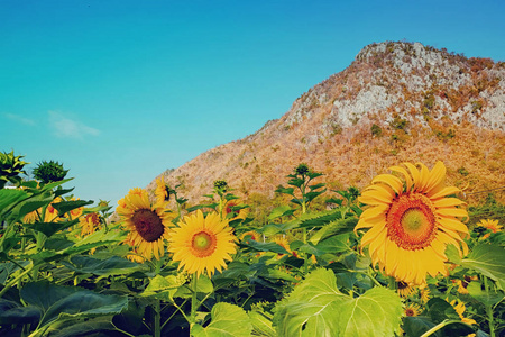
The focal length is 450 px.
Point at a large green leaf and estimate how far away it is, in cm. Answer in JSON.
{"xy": [70, 302], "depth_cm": 75.3}
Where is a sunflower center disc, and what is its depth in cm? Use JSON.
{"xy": [411, 221], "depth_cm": 78.0}
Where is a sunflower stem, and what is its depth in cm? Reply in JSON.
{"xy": [193, 299], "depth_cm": 96.3}
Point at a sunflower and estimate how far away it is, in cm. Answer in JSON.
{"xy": [412, 222], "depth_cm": 78.1}
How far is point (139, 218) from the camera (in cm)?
124.1
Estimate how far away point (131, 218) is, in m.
1.258
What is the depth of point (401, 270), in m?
0.779
